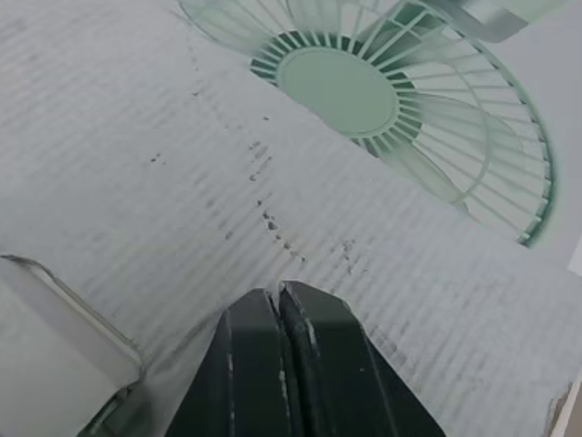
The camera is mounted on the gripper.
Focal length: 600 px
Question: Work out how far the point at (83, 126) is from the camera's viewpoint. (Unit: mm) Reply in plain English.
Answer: The depth at the point at (83, 126) is 117 mm.

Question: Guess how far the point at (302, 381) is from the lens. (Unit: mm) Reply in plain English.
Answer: Measured from the camera, the point at (302, 381) is 76 mm away.

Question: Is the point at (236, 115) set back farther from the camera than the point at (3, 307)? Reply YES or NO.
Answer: YES.

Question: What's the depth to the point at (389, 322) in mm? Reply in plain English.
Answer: Relative to the camera, the point at (389, 322) sits at a depth of 110 mm.

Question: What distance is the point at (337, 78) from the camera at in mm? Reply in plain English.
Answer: The depth of the point at (337, 78) is 152 mm.

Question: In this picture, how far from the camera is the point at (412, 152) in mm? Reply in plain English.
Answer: In this image, the depth of the point at (412, 152) is roughly 143 mm.

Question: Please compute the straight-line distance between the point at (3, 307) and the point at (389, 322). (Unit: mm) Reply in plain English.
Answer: The straight-line distance between the point at (3, 307) and the point at (389, 322) is 64 mm.

